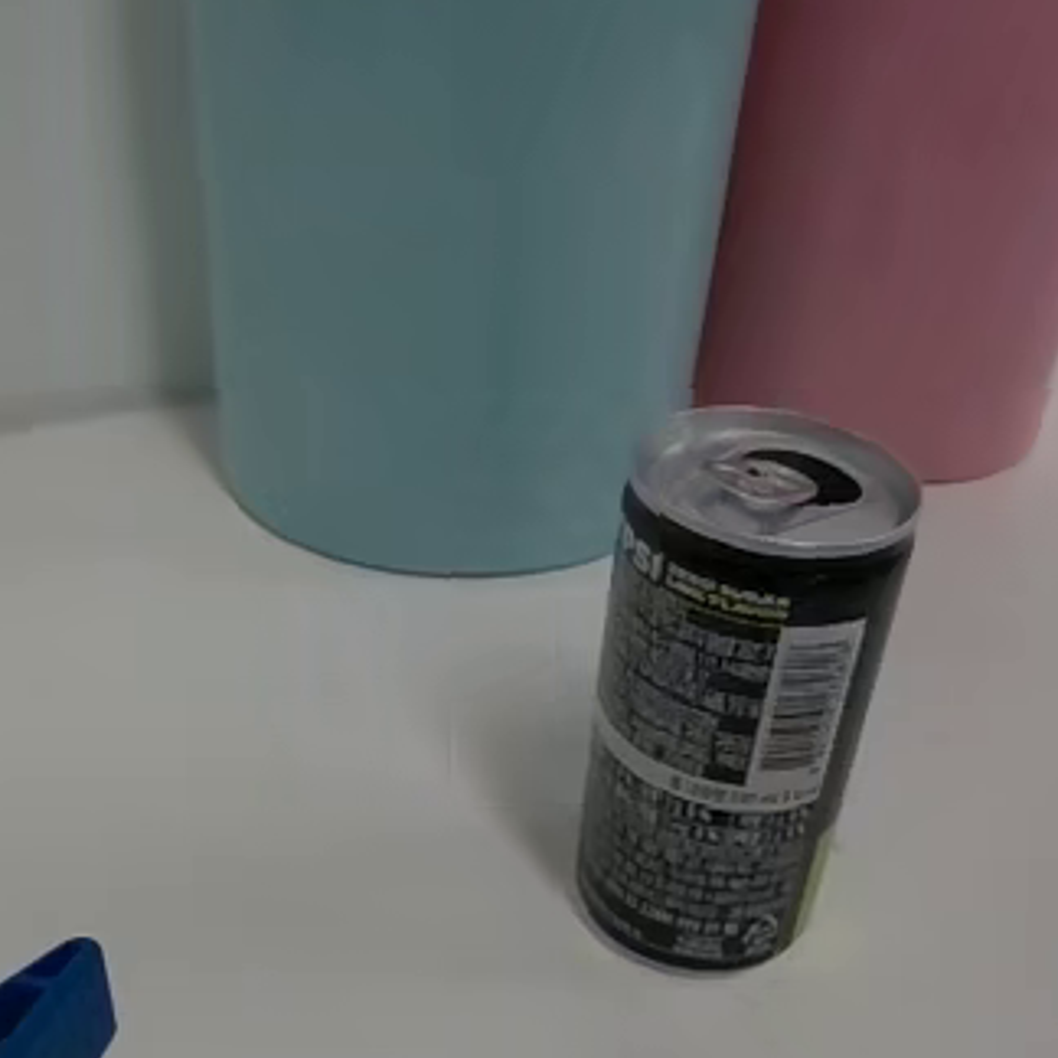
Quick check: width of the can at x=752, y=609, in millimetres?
Something like 49 mm.
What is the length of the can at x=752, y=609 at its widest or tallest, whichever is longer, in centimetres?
I make the can at x=752, y=609 about 11 cm.
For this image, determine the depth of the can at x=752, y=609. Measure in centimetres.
Estimated at 21 cm.
